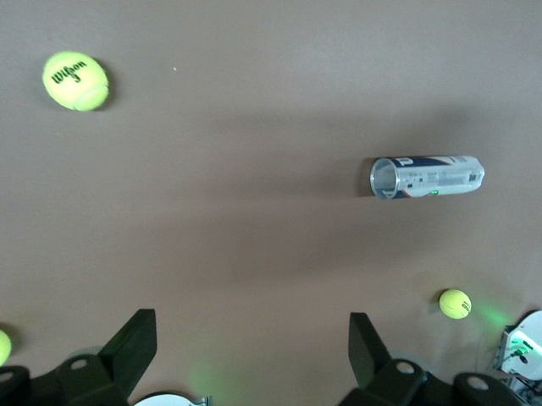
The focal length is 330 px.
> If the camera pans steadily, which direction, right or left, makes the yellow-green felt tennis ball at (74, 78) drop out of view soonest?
Right
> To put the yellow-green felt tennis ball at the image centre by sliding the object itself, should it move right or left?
Right
